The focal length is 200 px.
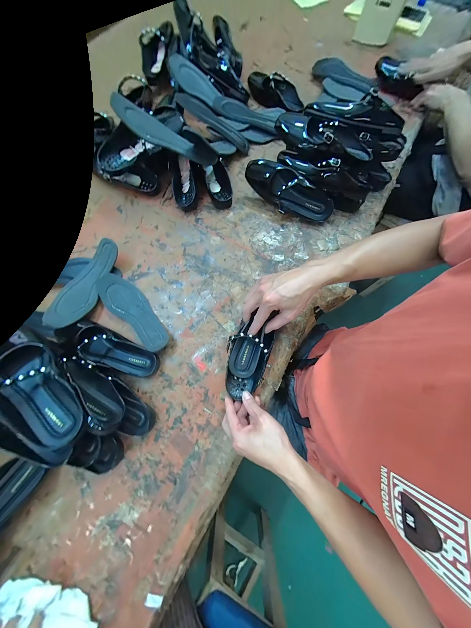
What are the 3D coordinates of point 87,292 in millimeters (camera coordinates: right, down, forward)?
(-332, -49, 446)

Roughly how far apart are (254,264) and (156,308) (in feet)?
0.836

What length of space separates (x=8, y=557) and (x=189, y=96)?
42.24 inches

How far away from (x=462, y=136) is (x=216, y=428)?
3.530 ft

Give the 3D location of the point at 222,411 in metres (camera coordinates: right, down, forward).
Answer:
(-0.026, 0.195, 0.399)

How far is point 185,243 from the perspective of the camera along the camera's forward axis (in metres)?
0.507

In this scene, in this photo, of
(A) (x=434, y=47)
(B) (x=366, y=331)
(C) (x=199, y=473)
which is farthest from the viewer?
(A) (x=434, y=47)

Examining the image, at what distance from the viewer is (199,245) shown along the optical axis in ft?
1.648

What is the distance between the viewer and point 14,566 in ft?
1.106

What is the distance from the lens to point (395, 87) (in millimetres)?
597

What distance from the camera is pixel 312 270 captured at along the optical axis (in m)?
0.333

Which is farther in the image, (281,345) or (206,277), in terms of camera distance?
(206,277)

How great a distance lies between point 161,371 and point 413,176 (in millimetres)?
980

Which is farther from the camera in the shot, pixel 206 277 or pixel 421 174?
pixel 421 174

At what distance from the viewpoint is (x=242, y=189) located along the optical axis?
54.4 cm

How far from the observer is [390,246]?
315 mm

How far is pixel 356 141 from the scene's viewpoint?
45.9cm

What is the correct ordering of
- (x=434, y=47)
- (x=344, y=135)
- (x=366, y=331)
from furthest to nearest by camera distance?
1. (x=434, y=47)
2. (x=344, y=135)
3. (x=366, y=331)

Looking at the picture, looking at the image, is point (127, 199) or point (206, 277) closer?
point (206, 277)

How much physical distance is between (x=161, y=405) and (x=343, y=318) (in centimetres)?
80.1

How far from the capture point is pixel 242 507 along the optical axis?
0.918 m

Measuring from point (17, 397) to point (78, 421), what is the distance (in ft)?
0.325

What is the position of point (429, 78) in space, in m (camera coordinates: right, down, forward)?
(0.559, -0.679, 0.574)
